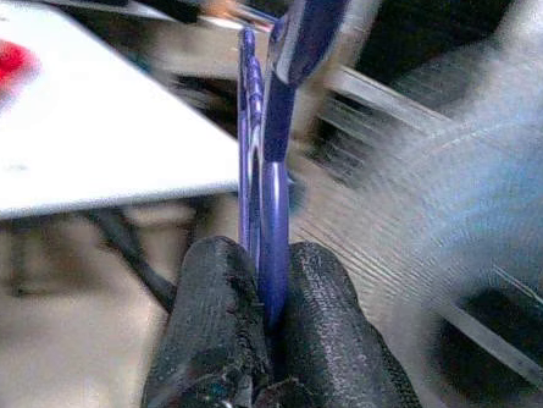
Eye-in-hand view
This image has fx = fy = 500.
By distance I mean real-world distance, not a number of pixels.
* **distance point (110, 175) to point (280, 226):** 15 inches
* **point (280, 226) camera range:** 3 inches
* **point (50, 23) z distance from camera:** 32 inches
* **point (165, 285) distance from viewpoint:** 26 inches
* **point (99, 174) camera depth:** 17 inches
